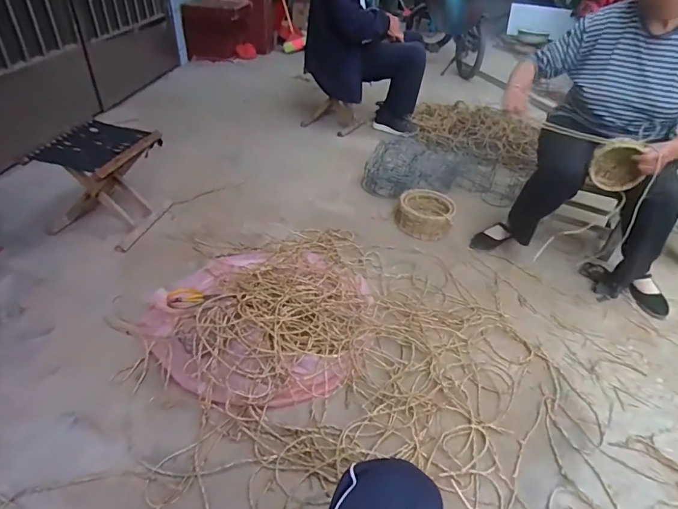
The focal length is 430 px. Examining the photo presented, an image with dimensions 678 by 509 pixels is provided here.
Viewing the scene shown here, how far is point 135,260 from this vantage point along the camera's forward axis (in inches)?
56.28

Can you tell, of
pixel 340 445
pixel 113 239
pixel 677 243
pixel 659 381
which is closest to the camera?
pixel 340 445

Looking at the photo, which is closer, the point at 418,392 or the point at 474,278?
the point at 418,392

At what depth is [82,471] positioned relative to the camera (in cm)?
89.0

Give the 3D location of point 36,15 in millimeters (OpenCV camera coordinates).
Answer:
(-1306, -1032, 1855)

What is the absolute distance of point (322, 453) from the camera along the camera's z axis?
37.94 inches

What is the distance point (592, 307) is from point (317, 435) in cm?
103.4

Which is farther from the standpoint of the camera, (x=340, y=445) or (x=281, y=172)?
(x=281, y=172)

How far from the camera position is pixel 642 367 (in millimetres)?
1258

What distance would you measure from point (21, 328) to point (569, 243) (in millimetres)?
1852

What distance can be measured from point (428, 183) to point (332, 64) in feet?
2.873

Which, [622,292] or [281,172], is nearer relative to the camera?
[622,292]

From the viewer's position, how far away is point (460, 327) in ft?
4.305

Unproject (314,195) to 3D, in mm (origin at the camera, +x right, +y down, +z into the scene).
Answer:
(-108, -263, 1923)

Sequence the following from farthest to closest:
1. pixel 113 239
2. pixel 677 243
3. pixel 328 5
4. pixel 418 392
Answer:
1. pixel 328 5
2. pixel 677 243
3. pixel 113 239
4. pixel 418 392

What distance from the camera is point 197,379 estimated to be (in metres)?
1.018

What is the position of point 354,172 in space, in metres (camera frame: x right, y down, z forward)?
(0.078, -0.409, 2.154)

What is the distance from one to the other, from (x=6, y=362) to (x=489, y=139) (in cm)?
221.8

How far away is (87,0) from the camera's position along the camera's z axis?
215.7cm

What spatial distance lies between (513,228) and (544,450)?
0.821m

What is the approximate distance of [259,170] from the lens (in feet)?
6.548

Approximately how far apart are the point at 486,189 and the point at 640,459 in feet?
4.204

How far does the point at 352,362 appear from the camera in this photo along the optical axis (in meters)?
1.124
